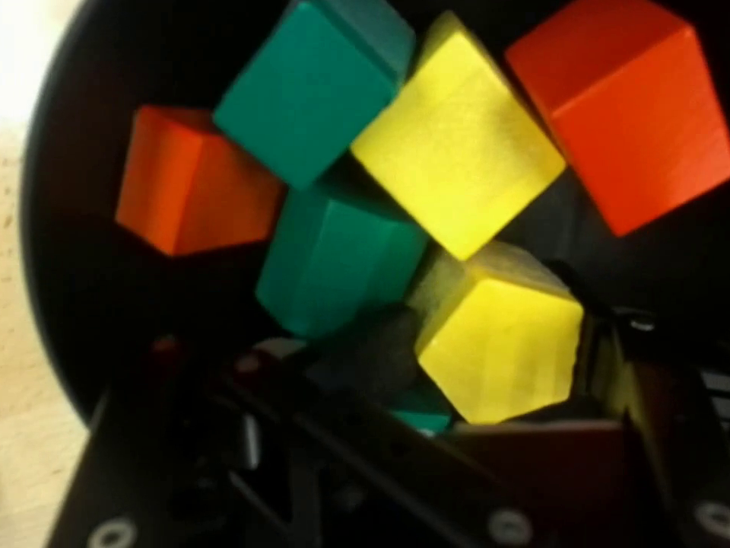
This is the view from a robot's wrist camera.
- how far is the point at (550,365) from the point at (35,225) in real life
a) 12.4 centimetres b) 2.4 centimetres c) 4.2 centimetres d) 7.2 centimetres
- a)
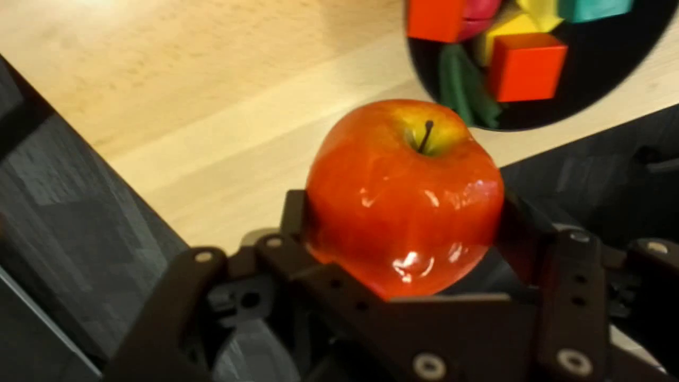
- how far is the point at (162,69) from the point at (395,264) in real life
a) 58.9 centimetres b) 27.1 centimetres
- b)
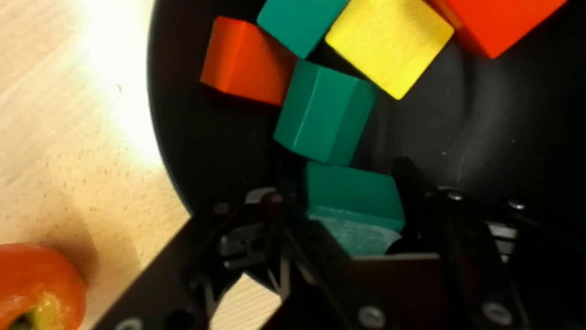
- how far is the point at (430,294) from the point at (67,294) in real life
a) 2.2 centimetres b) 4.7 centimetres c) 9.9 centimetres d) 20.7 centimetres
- d)
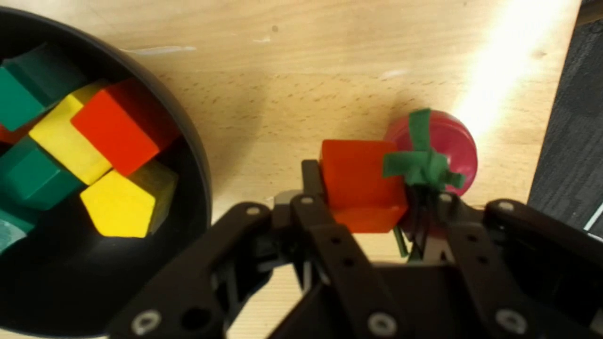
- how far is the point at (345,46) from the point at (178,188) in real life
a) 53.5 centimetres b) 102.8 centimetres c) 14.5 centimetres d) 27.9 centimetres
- c)
